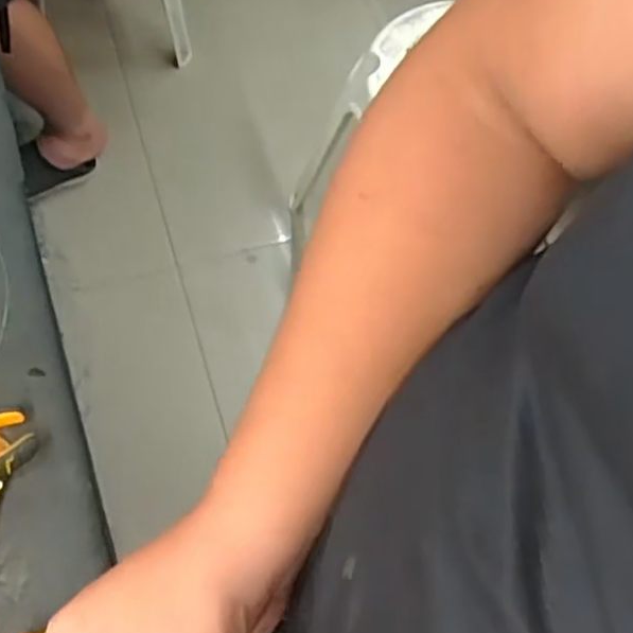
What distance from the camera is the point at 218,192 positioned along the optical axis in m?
1.572

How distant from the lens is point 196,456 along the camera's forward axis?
126.2cm

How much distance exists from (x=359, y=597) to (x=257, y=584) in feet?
0.177

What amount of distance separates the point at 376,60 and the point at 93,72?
66.6 centimetres

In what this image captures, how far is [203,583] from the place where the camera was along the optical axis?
0.334m

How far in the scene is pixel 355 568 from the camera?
0.308 meters

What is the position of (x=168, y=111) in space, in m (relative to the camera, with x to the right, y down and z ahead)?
(-0.312, -0.430, 1.593)

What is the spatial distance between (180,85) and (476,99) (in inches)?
54.94

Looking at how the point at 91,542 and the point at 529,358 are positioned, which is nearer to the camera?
the point at 529,358

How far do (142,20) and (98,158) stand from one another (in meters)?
0.394

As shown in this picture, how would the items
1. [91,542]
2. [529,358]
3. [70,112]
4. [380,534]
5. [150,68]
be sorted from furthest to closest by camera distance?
[150,68], [70,112], [91,542], [380,534], [529,358]

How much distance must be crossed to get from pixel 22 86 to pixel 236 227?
48.7 cm

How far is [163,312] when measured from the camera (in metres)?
1.465

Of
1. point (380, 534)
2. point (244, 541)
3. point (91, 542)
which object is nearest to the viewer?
point (380, 534)

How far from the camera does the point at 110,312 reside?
56.25 inches

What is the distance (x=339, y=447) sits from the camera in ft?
1.178

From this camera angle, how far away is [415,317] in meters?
0.361

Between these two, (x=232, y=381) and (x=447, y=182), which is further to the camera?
(x=232, y=381)

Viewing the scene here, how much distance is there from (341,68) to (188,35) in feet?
1.197

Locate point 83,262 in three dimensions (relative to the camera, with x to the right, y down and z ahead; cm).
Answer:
(-44.4, -10.2, 144.2)

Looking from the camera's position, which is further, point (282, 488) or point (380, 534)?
point (282, 488)

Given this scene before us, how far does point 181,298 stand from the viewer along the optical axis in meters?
1.490

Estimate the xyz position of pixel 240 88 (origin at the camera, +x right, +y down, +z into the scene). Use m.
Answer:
(-0.167, -0.498, 1.669)
